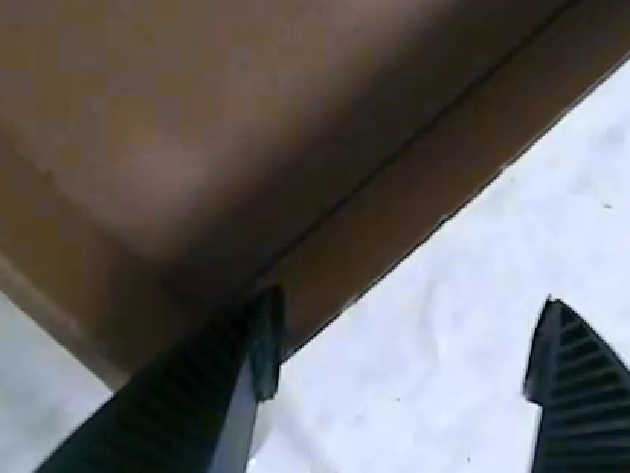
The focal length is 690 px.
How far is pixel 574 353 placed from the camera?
0.353ft

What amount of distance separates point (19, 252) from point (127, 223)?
39 millimetres

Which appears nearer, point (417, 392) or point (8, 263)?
point (8, 263)

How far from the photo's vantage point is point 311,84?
0.165 metres

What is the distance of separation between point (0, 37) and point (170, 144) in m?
0.042

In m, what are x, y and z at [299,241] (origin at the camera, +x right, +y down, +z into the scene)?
(-0.004, 0.001, 0.169)

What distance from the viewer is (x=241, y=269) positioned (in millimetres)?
169

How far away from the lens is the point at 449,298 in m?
0.179

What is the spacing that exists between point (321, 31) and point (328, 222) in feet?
0.149

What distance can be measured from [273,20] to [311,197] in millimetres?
42

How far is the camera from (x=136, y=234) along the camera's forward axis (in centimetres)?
16.5

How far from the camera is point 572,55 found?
0.472 ft

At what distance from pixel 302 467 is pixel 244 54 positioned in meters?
0.105

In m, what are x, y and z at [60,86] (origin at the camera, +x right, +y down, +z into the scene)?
(-0.057, -0.034, 0.159)

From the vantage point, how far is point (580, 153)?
0.585ft

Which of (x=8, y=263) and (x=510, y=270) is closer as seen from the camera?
(x=8, y=263)

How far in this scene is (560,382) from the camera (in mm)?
102

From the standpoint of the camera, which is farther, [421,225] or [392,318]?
[392,318]

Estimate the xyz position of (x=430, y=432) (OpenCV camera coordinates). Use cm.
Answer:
(3.1, 5.2, 18.2)

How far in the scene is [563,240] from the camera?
0.594ft

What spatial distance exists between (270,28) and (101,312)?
76 millimetres
